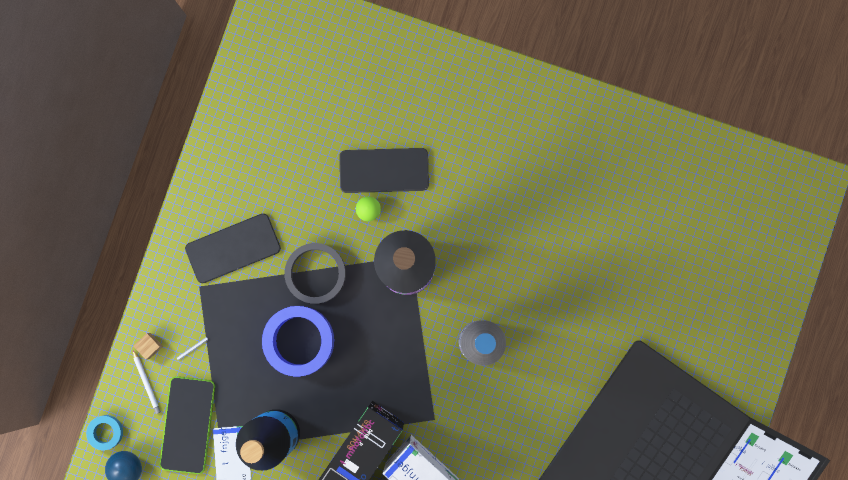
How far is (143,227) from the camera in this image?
2.888m

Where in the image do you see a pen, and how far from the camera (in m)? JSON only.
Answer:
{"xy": [146, 383], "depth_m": 2.077}

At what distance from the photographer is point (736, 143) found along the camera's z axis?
2.109 meters

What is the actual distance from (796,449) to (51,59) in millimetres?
1334

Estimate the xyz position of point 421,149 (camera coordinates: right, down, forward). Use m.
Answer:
(-0.004, -0.145, 2.100)

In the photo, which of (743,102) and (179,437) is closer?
(179,437)

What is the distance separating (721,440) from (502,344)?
1.346 feet

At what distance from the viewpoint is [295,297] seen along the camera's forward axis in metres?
2.093

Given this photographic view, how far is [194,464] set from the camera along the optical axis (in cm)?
206.8

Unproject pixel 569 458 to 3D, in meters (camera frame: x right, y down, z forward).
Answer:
(0.230, 0.345, 2.066)

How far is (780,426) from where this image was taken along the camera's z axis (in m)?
2.861

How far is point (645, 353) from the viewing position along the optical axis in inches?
81.74

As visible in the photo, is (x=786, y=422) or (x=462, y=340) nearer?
(x=462, y=340)

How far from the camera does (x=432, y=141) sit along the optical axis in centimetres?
211.0

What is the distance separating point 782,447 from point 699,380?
0.580ft

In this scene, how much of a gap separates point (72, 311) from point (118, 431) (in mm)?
818

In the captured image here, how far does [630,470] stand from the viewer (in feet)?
6.774

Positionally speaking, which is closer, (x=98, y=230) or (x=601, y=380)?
(x=601, y=380)

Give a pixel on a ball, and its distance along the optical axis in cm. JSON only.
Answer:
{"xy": [368, 208], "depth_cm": 206.3}
